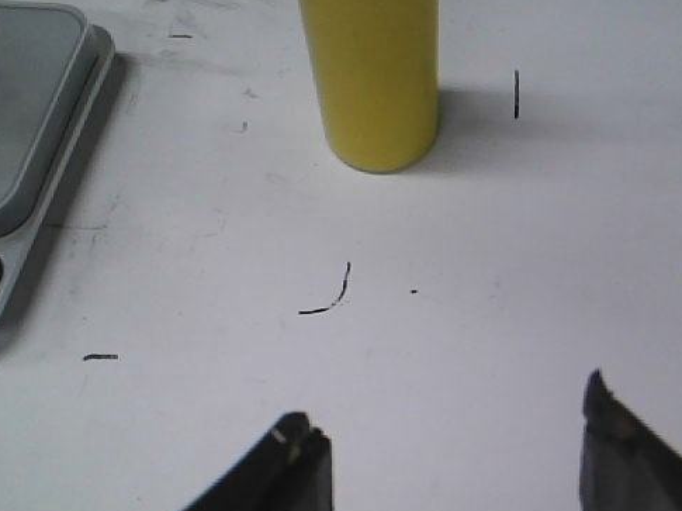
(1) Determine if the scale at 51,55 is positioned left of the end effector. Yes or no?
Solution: yes
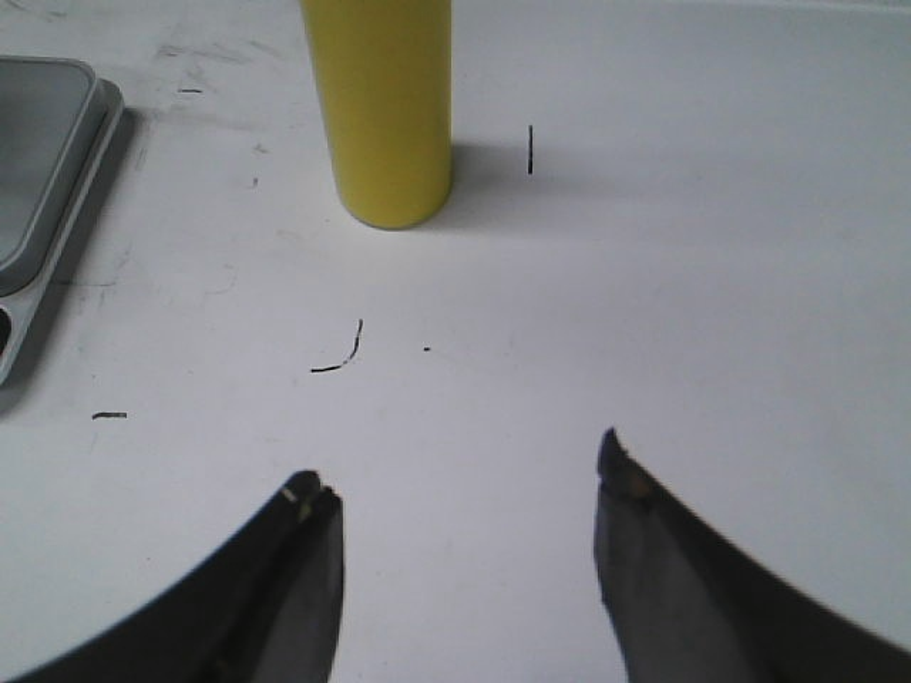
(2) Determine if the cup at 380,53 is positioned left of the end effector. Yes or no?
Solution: yes
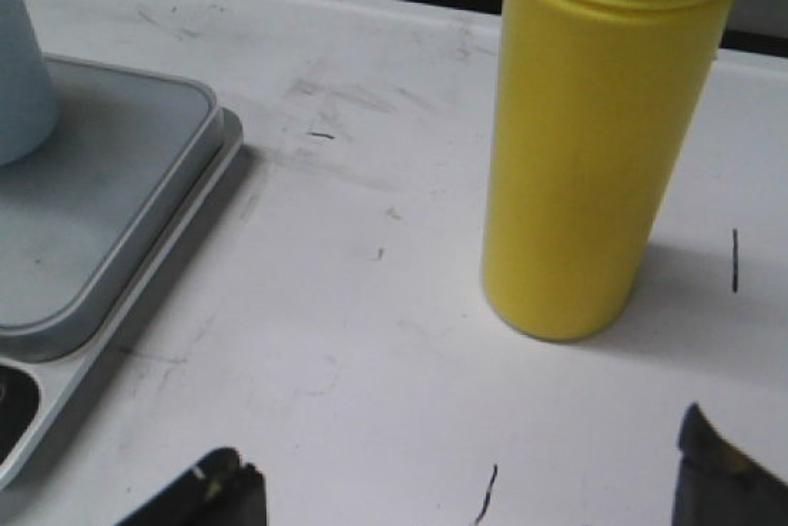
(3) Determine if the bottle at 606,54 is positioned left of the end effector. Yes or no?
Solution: no
